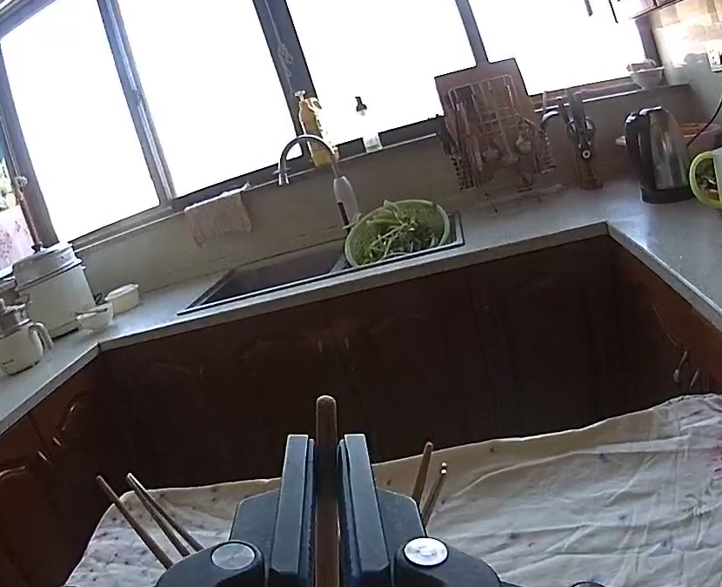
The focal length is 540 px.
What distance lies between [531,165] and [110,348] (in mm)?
1358

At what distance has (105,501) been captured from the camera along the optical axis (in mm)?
1326

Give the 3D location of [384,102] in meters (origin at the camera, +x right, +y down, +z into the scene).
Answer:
(0.090, -0.684, 1.839)

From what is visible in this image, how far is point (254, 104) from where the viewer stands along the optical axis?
193.4cm

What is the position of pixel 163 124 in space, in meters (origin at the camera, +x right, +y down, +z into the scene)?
(-0.795, -0.697, 2.015)

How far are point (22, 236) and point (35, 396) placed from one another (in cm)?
122.9

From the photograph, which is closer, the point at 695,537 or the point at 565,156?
the point at 695,537

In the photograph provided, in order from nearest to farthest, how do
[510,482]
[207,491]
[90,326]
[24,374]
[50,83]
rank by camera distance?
1. [510,482]
2. [207,491]
3. [24,374]
4. [90,326]
5. [50,83]

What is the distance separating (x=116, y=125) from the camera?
2.020 metres

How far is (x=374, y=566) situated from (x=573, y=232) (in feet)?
3.994

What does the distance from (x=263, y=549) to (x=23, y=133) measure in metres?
2.651

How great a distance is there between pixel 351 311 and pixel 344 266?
8.32 inches

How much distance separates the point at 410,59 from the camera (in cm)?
178.8

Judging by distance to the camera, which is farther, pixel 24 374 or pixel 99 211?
pixel 99 211

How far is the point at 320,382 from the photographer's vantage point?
139.6 centimetres

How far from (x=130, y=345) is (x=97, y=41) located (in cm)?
139.2

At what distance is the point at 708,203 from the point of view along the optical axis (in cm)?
84.0

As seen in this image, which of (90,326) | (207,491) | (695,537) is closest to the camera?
(695,537)

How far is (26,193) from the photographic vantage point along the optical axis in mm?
2098

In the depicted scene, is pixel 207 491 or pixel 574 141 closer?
pixel 207 491

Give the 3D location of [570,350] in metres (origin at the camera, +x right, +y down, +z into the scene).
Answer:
(0.525, 0.138, 1.264)

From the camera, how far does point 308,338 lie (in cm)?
135.6

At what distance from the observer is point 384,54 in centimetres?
179.7
